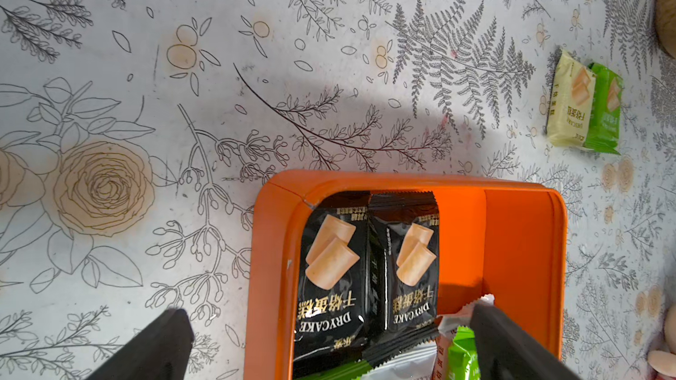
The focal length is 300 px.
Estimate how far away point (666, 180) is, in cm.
40.2
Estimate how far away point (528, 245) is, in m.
0.21
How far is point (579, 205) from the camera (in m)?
0.31
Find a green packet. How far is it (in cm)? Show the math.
Pixel: (604, 131)
Edges: (600, 151), (608, 68)
Apparent size = √((608 − 600)² + (151 − 68)²) = 83 px
Real size ≈ 7.7 cm
Depth = focal length × real size / apparent size = 300 × 7.7 / 83 = 27.8 cm
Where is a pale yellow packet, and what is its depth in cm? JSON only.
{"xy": [574, 77], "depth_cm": 27.2}
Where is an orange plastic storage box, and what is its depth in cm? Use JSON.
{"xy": [501, 220], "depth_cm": 23.1}
